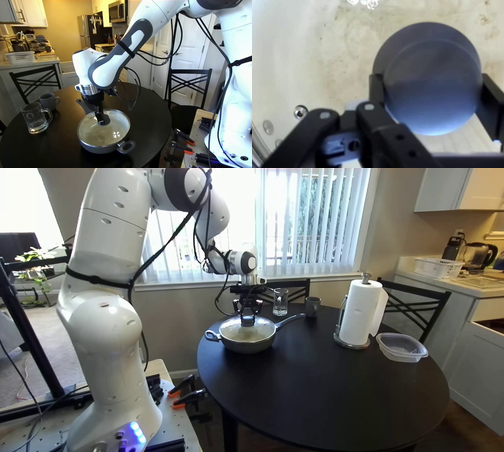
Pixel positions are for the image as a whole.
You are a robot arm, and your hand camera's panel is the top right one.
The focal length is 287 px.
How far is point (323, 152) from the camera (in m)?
0.109
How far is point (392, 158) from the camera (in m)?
0.087
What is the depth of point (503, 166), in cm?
9.2
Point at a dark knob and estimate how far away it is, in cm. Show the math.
Pixel: (430, 75)
Edges: (385, 42), (474, 112)
Size in pixels = sqrt((474 - 385)^2 + (112 - 42)^2) = 113 px
Actual size: about 6.3 cm
Depth = focal length * actual size / size in pixels = 287 * 6.3 / 113 = 16.0 cm
